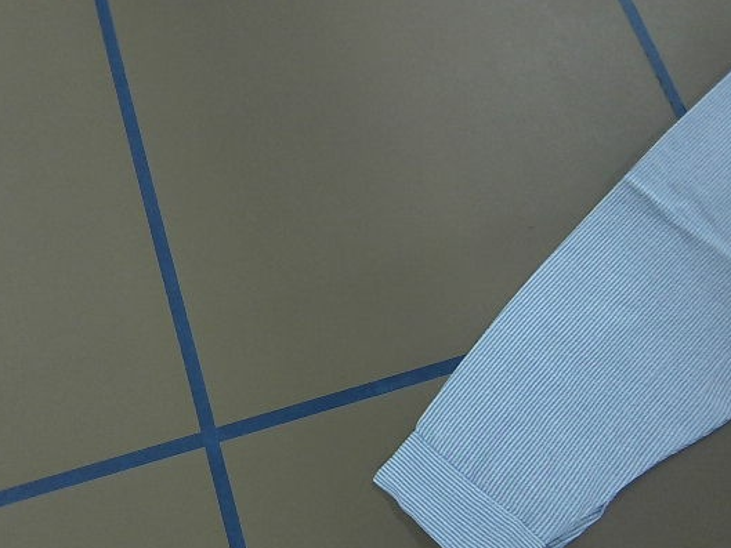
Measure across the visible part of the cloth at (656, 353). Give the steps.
Real size ~ 16.0 cm
Edge pixels: (552, 254), (727, 420)
Apparent size = sqrt((727 - 552)**2 + (420 - 254)**2) = 241 px
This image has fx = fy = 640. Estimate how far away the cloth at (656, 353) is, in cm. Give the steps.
Distance from the camera = focal length * real size / apparent size = 640 * 16.0 / 241 = 42.5 cm
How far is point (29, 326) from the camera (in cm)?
44.6
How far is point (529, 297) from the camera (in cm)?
45.0
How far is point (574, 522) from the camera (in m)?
0.411
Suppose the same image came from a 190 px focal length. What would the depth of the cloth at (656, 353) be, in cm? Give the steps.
Distance from the camera = focal length * real size / apparent size = 190 * 16.0 / 241 = 12.6 cm
